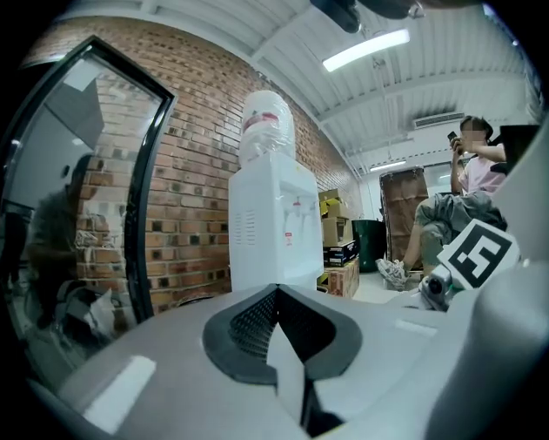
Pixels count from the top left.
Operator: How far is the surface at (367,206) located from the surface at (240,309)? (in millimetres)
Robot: I'd say 4743 mm.
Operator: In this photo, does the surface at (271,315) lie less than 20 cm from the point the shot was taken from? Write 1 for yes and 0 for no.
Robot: 1
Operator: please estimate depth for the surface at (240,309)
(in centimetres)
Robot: Estimated at 6.3 cm.
